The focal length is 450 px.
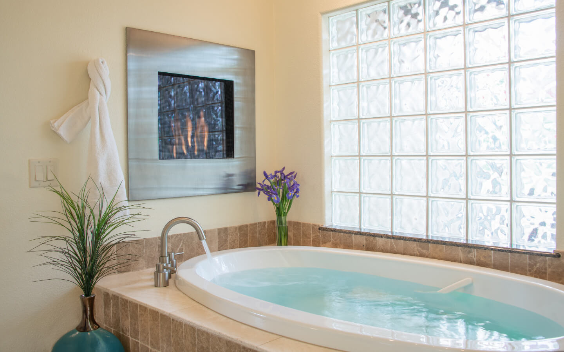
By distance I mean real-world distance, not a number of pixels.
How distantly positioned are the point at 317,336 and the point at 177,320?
58 cm

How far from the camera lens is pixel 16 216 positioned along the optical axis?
2.03 m

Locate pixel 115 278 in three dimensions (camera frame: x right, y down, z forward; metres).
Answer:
(-0.83, 0.51, 2.26)

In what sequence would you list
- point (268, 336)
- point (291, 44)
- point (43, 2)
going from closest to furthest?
point (268, 336) < point (43, 2) < point (291, 44)

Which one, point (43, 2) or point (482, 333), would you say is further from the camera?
point (43, 2)

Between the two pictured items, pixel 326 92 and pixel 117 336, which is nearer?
pixel 117 336

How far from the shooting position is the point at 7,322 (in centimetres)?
201

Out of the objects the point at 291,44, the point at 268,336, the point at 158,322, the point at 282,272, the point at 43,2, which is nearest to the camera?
the point at 268,336

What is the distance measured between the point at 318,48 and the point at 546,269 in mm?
1786

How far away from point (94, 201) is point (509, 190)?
2.01 metres

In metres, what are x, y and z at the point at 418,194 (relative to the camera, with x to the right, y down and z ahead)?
(0.77, 0.10, 2.55)

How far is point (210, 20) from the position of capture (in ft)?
9.11

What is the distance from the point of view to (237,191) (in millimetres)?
2912

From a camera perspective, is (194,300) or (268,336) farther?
(194,300)

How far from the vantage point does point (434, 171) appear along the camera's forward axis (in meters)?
2.49

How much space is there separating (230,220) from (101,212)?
91cm

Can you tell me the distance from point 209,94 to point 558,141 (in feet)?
6.11

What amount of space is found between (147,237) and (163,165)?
1.33 ft

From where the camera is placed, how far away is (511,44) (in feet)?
7.17

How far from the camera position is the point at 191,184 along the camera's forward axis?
8.73ft

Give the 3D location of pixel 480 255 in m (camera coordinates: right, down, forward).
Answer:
(0.97, 0.39, 2.21)

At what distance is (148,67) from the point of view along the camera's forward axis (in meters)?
2.46

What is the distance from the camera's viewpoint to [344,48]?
2.85m
